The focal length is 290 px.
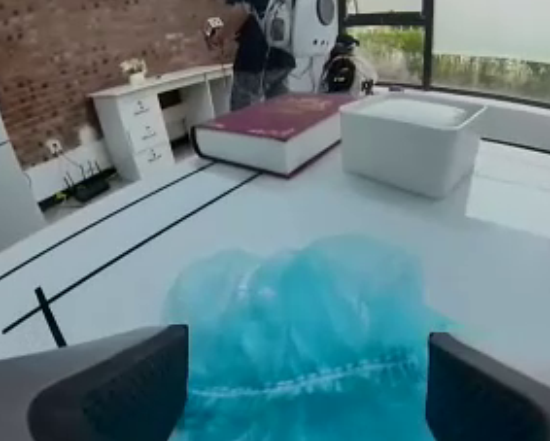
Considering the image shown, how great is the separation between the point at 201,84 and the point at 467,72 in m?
2.457

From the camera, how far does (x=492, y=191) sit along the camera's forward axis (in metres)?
0.249

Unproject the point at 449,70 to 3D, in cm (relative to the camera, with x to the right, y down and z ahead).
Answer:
(162.4, -139.0, 225.2)

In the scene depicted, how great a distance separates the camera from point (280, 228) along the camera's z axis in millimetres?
248

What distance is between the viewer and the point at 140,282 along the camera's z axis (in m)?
0.210

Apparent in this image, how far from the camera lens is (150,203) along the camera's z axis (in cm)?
30.8

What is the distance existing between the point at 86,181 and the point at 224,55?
1977mm

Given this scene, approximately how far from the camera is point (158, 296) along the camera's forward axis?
0.651 ft

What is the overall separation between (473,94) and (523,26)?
2.496ft

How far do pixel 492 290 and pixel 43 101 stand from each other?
2793mm

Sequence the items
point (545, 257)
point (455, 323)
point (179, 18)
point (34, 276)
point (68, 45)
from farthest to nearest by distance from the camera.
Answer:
point (179, 18), point (68, 45), point (34, 276), point (545, 257), point (455, 323)

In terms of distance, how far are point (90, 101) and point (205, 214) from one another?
2.607 m

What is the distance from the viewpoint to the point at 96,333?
0.573ft

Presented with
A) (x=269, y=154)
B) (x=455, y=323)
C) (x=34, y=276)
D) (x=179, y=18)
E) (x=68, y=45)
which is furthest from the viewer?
(x=179, y=18)

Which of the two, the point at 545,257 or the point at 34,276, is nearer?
the point at 545,257

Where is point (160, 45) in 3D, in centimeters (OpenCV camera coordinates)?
(-111.9, -163.3, 244.1)

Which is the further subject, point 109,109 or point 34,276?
point 109,109

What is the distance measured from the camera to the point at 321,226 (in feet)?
0.801

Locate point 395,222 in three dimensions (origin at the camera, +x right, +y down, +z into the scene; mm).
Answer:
(101, 3, 234)

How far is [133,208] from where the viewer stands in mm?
302

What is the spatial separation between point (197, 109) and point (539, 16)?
124.67 inches

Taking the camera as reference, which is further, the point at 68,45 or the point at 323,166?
the point at 68,45

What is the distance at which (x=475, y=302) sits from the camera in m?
0.157
